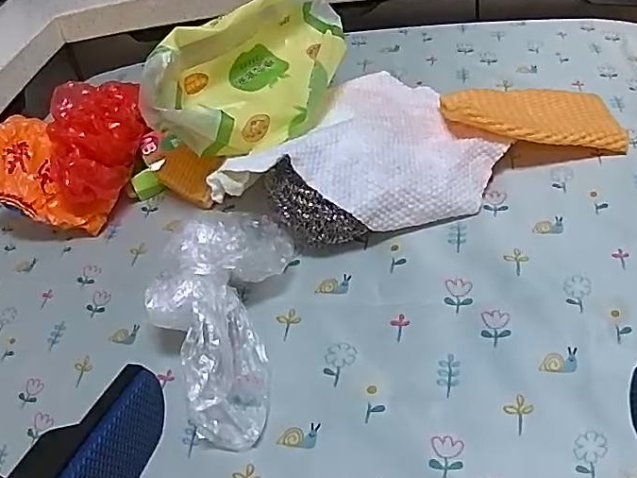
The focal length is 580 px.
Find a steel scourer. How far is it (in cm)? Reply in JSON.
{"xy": [307, 210], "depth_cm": 33.8}
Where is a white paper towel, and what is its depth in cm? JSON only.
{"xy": [401, 158], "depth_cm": 36.3}
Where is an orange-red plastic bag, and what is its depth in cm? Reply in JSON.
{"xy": [61, 167], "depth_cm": 36.8}
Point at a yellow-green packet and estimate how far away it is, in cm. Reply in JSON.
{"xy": [241, 73], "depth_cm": 40.0}
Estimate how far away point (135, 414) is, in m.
0.10
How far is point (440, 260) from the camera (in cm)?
34.4
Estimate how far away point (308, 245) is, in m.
0.37
